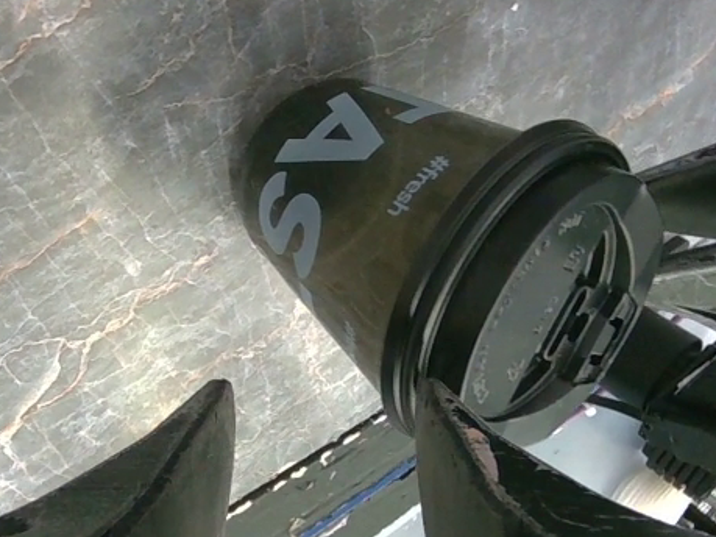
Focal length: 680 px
- Tell me the distance between the camera and the lidded cup seen at [361, 227]. I need it in centimeters. Number only.
= 16.6
- What is the distance between the camera and point [510, 403]? I need it in centimeters. Number only.
= 17.4
- Estimate the camera's range to point [557, 291]. I need it in centimeters. Number only.
= 16.3
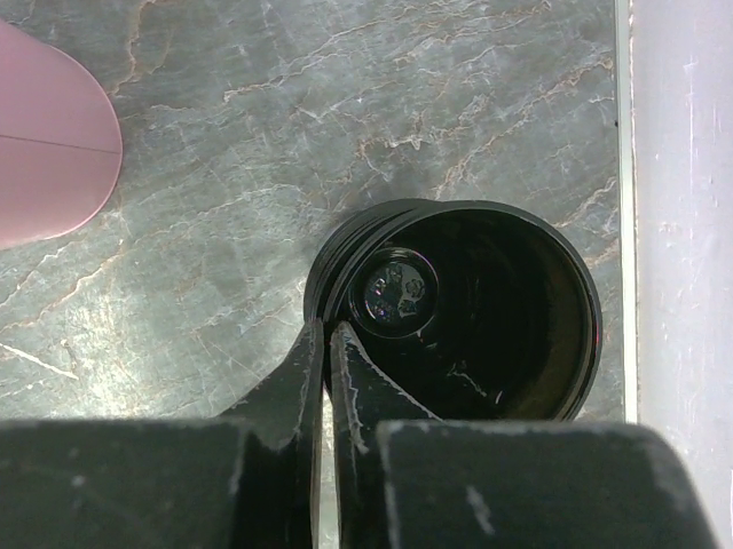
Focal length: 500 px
- Tell me the distance between the camera and the open cup seen at [503, 331]. I need it in centimeters. Number only.
= 20.0
- What is the distance between the camera and point [107, 291]? I need it in centimeters. Number only.
= 27.6
- Estimate the camera's range to point [306, 26]. I need it in centimeters. Number only.
= 26.9
